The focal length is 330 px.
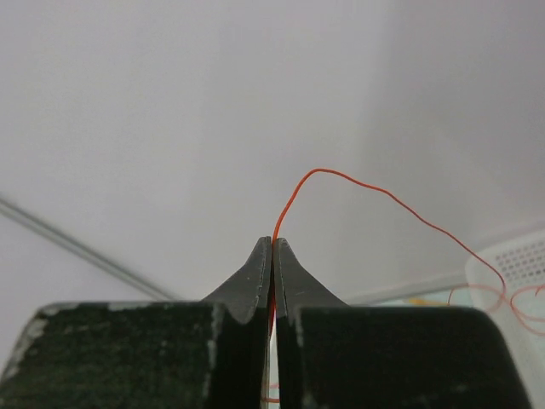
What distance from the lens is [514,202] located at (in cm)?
51.7

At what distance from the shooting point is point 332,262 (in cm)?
72.8

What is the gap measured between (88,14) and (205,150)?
23.2 centimetres

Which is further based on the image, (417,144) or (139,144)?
(139,144)

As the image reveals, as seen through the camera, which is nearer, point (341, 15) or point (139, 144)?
point (341, 15)

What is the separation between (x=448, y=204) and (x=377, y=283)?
0.921 feet

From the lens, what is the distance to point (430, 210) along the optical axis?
1.845ft

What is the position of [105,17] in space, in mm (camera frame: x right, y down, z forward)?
(-211, -233, 406)

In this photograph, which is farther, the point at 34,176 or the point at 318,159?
the point at 34,176

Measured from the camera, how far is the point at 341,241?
66.5cm

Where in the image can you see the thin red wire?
(357,181)

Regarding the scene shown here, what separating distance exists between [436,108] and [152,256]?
28.28 inches

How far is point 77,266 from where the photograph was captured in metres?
0.864

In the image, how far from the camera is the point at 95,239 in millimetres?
833

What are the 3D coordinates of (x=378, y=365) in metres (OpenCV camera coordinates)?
(0.009, 0.014, 0.030)

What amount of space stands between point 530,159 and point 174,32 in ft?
1.649

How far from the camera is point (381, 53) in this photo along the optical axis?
1.266 ft

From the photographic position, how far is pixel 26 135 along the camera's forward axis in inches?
23.23
